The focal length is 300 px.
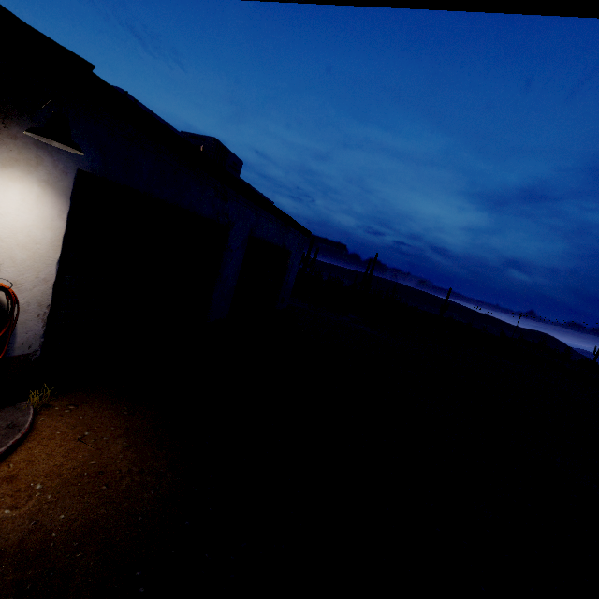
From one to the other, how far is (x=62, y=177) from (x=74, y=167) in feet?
0.64

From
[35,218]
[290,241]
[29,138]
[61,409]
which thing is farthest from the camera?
[290,241]

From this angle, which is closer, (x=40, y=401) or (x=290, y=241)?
(x=40, y=401)

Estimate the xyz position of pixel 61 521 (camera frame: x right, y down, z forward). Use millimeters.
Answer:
(-2195, 2048, 2760)

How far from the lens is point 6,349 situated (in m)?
3.35

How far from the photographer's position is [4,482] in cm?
293

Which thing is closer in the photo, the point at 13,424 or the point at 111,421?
the point at 13,424

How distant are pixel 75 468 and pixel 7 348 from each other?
63.7 inches

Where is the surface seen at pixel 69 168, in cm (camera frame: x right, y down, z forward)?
(-271, -154, 353)

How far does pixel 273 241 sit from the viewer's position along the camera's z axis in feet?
31.6

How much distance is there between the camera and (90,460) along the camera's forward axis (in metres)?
3.47

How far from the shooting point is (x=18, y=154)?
10.0ft

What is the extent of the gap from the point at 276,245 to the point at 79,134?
6.67m

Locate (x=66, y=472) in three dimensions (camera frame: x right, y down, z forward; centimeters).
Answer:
(-251, 186, 323)

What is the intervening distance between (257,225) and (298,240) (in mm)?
3618

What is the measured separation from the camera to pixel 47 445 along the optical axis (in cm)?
348

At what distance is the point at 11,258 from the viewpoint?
3283mm

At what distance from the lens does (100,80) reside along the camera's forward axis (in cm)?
346

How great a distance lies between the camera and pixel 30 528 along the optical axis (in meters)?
2.63

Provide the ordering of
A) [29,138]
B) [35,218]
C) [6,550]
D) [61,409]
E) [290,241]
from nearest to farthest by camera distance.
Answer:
[6,550] → [29,138] → [35,218] → [61,409] → [290,241]

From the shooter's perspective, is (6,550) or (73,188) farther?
(73,188)

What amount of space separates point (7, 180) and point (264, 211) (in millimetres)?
5826

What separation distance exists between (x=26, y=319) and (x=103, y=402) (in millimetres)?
1705
